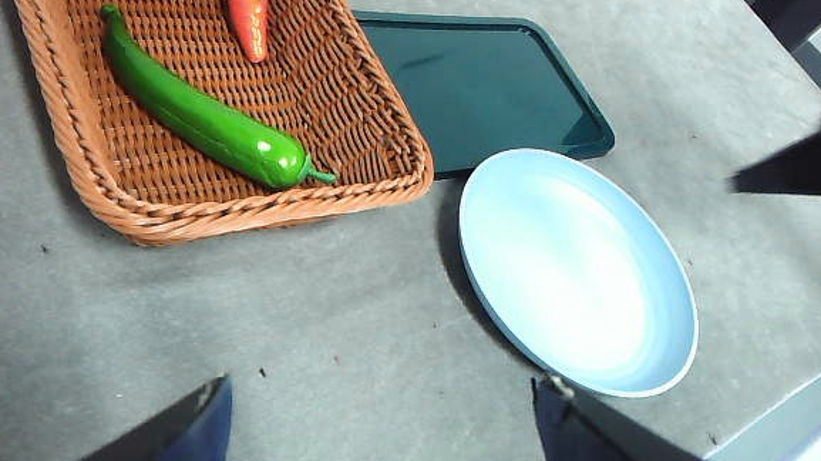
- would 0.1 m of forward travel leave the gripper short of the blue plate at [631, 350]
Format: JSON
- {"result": true}
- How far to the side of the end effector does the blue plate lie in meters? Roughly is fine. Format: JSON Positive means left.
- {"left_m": -0.17}
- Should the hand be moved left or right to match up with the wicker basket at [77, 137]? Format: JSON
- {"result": "left"}
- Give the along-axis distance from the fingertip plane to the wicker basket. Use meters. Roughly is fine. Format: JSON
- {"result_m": 0.17}
